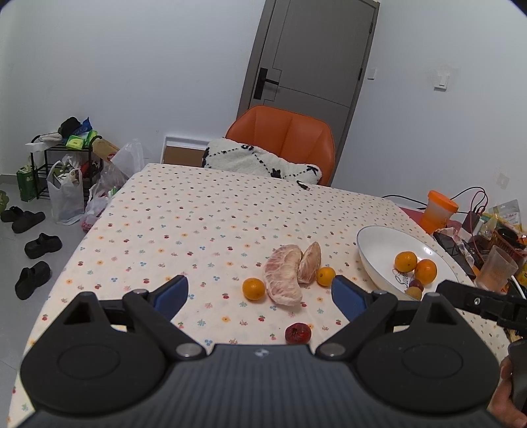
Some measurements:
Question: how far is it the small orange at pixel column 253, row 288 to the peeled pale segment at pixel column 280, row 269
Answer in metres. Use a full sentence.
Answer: In the real scene, the small orange at pixel column 253, row 288 and the peeled pale segment at pixel column 280, row 269 are separated by 0.043 metres, point to point.

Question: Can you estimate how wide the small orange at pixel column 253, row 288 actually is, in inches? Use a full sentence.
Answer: In reality, the small orange at pixel column 253, row 288 is 0.9 inches wide.

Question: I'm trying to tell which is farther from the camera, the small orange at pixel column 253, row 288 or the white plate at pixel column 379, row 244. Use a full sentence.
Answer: Of the small orange at pixel column 253, row 288 and the white plate at pixel column 379, row 244, the more distant from the viewpoint is the white plate.

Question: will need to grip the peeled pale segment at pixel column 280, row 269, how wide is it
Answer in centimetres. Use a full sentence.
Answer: For the peeled pale segment at pixel column 280, row 269, the width is 3.7 centimetres.

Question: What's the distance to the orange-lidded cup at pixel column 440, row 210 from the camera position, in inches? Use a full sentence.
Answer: The orange-lidded cup at pixel column 440, row 210 appears at a camera distance of 20.5 inches.

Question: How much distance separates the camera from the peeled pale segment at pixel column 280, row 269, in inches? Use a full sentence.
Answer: In this image, the depth of the peeled pale segment at pixel column 280, row 269 is roughly 10.8 inches.

